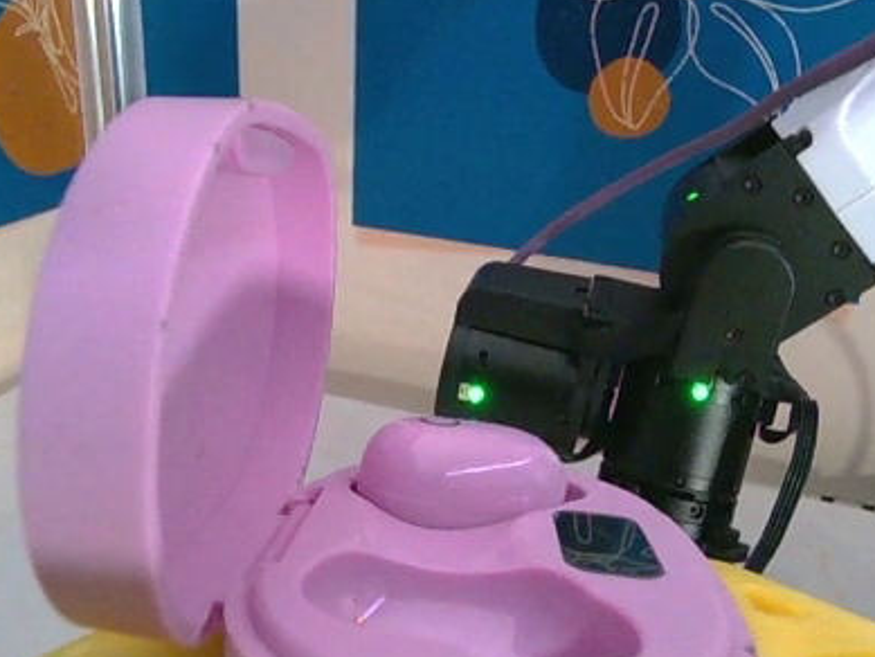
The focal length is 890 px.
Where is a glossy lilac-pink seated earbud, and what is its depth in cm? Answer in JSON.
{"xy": [437, 473], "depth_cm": 8.5}
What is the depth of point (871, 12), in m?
0.60
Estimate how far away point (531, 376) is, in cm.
34.3
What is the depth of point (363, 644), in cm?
6.5
